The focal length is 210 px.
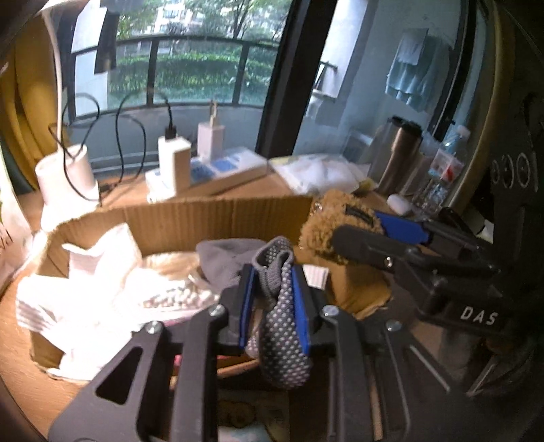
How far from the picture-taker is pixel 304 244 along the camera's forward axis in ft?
0.45

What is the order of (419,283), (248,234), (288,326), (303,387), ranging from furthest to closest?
(248,234), (303,387), (288,326), (419,283)

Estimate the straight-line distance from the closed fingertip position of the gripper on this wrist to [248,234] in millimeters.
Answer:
81

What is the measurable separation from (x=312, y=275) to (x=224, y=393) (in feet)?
0.33

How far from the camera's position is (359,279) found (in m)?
0.13

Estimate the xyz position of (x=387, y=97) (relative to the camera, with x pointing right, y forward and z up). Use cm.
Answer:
(103.6, 137.7, 107.1)

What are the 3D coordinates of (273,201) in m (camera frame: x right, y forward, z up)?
(0.004, 0.198, 0.017)

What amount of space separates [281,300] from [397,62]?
6.708 ft

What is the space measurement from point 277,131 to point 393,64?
5.754 feet

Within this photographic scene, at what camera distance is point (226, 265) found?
5.75 inches

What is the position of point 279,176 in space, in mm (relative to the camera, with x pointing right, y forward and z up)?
(18, 365, 75)

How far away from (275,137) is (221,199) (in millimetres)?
313

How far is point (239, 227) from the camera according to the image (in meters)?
0.20

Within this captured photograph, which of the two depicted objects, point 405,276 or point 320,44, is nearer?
point 405,276

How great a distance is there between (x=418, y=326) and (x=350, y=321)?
0.692 ft

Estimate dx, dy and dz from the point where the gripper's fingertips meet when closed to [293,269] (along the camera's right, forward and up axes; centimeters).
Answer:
(1.4, -1.5, 0.6)

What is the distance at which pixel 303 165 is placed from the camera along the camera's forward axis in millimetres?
351

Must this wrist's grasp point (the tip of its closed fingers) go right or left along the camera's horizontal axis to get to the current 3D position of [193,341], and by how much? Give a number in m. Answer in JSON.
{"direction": "left", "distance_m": 0.027}

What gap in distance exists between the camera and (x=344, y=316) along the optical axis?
2.93 inches

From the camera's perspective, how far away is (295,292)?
0.333ft

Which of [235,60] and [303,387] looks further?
[235,60]

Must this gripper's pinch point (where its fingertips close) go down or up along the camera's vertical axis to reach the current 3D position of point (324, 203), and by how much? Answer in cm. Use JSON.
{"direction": "up", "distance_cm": 4.6}

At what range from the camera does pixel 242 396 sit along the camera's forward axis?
3.93 inches

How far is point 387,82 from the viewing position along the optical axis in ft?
4.39

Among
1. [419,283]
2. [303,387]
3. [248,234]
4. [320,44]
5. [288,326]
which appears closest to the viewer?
[419,283]
